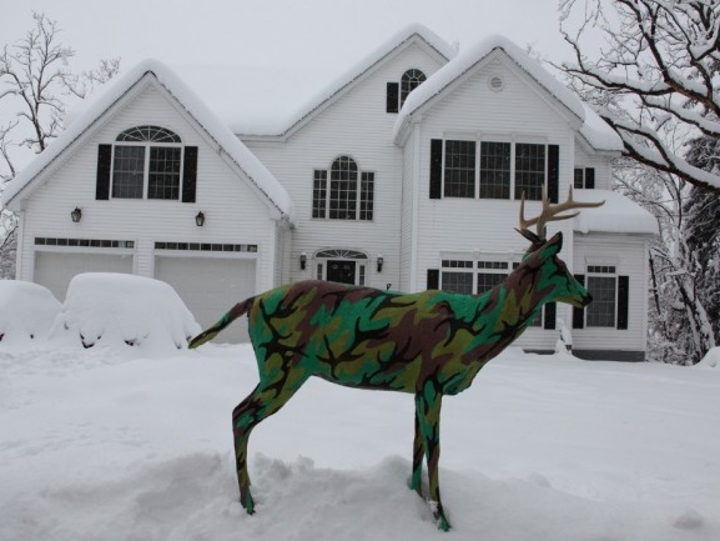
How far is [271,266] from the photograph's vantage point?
15.2m

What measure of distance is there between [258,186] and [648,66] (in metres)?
10.3

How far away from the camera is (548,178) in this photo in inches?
618

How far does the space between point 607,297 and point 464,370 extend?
14533mm

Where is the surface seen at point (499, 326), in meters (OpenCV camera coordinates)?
(0.79, 0.32, 3.37)

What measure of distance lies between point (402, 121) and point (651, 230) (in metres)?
7.33

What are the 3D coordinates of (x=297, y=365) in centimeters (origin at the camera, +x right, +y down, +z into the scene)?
(-36, 54, 338)

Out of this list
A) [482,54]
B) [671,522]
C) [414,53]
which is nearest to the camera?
[671,522]

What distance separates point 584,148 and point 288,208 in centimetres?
923

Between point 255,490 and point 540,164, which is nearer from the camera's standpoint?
point 255,490

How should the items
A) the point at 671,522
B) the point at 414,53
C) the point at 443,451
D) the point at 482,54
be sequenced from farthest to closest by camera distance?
the point at 414,53, the point at 482,54, the point at 443,451, the point at 671,522

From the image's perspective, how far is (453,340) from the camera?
11.0 feet

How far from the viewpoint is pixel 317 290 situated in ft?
11.3

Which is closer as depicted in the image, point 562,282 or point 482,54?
point 562,282

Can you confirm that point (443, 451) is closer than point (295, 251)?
Yes

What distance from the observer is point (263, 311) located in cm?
340

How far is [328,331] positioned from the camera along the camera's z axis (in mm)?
3378

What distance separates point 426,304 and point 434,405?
0.57 metres

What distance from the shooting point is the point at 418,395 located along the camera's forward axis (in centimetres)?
337

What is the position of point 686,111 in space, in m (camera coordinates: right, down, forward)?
(7.46, -3.61, 13.60)

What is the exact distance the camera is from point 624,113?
87.6 feet

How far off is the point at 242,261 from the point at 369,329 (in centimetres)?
1263

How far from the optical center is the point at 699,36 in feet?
45.4
